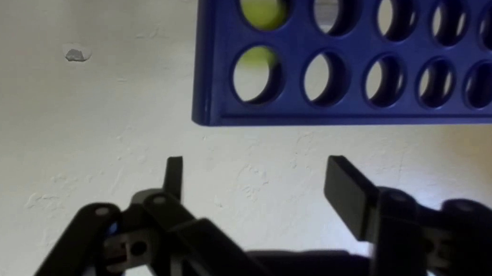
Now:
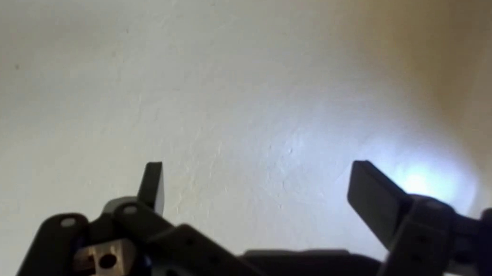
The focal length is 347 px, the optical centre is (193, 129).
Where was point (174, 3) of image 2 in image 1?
[260, 176]
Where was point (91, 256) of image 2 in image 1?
on the gripper
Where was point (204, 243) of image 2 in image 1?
on the gripper
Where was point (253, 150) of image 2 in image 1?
out of view
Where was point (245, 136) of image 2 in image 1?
hidden
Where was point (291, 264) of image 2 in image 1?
on the gripper
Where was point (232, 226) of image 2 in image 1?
out of view
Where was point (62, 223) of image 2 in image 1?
on the gripper
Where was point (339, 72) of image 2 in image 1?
hidden
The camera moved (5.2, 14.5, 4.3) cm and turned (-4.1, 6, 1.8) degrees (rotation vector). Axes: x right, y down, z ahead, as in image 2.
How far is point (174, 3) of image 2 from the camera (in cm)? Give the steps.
In image 1: (260, 176)
Lens distortion: small
With the camera's turn undone = (260, 176) rotated by (4.1, -6, -1.8) degrees = (224, 149)
Shift in y = 149 - 3 = 146 px
Pixels from centre = 149 - 129 = 20 px
Depth = (focal length · move down - pixels from centre · move ahead) / shift = (347 · 14.5 - 20 · 4.3) / 146 = (5031.5 - 86) / 146 = 4945.5 / 146 = 33.9 cm
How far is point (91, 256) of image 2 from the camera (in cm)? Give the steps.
In image 1: it moves with the camera, so can't triangulate
Depth by eye ≈ 11.0 cm
